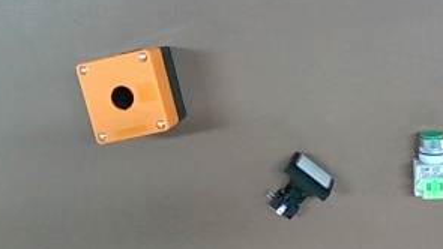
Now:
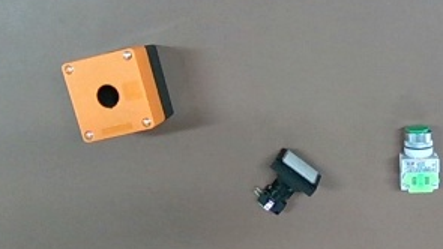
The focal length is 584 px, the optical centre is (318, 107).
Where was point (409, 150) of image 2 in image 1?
[423, 156]
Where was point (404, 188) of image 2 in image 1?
[418, 194]
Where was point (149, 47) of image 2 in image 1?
[164, 48]
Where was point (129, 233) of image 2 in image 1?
[140, 235]
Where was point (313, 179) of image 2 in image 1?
[326, 183]
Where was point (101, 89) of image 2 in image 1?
[115, 90]
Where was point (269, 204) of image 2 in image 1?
[282, 208]
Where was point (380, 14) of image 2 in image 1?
[397, 18]
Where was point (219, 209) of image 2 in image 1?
[231, 212]
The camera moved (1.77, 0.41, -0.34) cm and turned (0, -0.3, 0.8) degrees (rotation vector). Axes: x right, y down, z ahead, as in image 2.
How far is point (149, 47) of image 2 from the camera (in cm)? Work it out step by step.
Same point in image 1: (164, 48)
Lens distortion: small
Without the rotation = (164, 48) rotated by (0, 0.3, -0.8) degrees = (166, 50)
Disparity in x = 166 − 149 = 17 px
Pixels from centre = 166 − 318 = -152 px
Depth = (focal length × move right − pixels from centre × move ahead) / disparity = (584 × 1.77 − (-152) × (-0.34)) / 17 = (1033.68 − 51.68) / 17 = 982 / 17 = 57.8 cm
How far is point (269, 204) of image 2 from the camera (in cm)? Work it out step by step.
Same point in image 1: (282, 208)
Lens distortion: small
Without the rotation = (282, 208) rotated by (0, 0.3, -0.8) degrees = (286, 208)
Disparity in x = 286 − 269 = 17 px
Pixels from centre = 286 − 318 = -32 px
Depth = (focal length × move right − pixels from centre × move ahead) / disparity = (584 × 1.77 − (-32) × (-0.34)) / 17 = (1033.68 − 10.88) / 17 = 1022.8 / 17 = 60.2 cm
